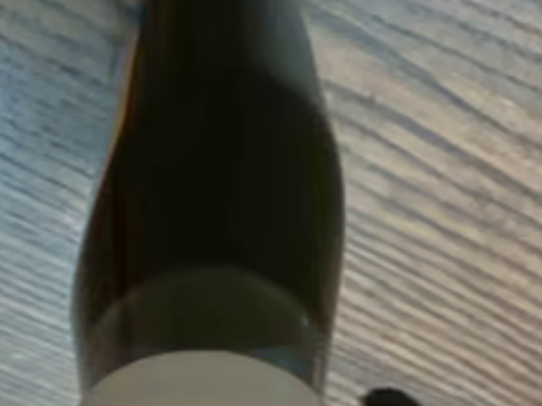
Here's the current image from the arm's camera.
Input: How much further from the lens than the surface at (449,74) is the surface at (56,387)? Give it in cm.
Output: 4.5 centimetres
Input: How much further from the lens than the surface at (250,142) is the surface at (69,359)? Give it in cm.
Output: 9.5 centimetres
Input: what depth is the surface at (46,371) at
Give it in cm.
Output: 20.8 centimetres
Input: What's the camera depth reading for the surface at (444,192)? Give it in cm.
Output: 18.3 centimetres
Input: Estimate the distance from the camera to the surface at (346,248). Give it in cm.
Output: 19.0 centimetres
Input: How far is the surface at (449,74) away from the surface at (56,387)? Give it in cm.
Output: 12.5 centimetres
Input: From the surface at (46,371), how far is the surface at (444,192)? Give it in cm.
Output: 10.8 centimetres
